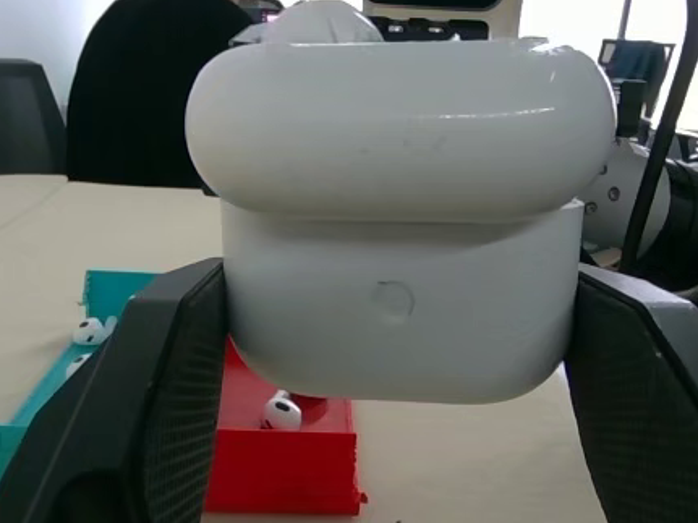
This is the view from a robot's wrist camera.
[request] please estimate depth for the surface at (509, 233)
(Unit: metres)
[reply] 0.083 metres
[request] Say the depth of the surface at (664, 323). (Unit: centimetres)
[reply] 7.4 centimetres
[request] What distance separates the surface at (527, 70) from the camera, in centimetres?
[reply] 7.6 centimetres
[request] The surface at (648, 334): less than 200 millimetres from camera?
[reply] yes
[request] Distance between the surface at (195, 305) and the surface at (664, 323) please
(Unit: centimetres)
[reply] 5.7 centimetres
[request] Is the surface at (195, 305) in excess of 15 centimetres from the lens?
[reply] no
